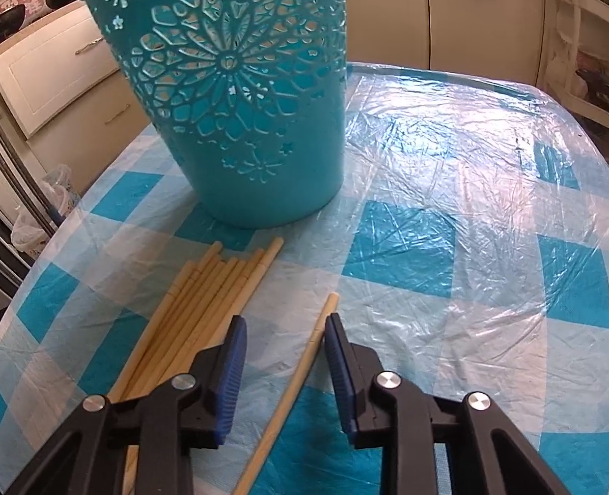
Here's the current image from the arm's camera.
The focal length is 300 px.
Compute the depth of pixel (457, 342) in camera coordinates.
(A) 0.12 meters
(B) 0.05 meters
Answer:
(A) 0.12 meters
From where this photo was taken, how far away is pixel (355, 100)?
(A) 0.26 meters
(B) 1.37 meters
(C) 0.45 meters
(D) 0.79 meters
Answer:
(A) 0.26 meters
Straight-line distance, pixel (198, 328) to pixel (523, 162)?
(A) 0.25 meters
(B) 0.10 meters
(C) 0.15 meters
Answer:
(A) 0.25 meters
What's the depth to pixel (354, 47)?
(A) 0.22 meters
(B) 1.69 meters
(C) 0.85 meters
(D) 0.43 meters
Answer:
(C) 0.85 meters
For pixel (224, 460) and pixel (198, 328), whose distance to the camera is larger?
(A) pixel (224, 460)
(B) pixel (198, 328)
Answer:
(B) pixel (198, 328)
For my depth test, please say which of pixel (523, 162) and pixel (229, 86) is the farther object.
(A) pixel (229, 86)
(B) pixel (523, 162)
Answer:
(B) pixel (523, 162)
